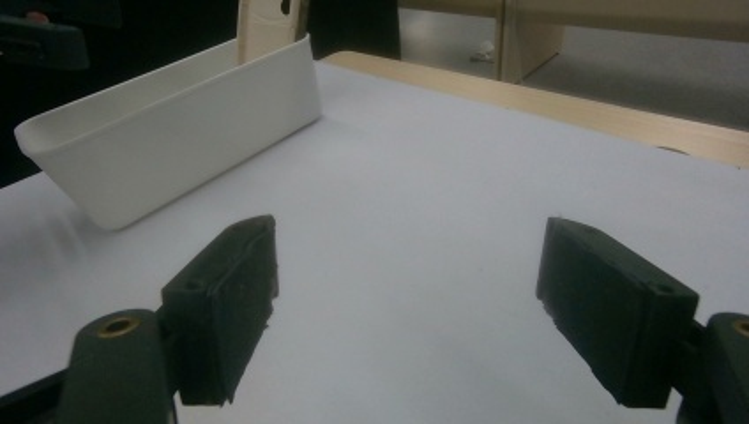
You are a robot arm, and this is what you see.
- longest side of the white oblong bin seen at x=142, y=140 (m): 0.255
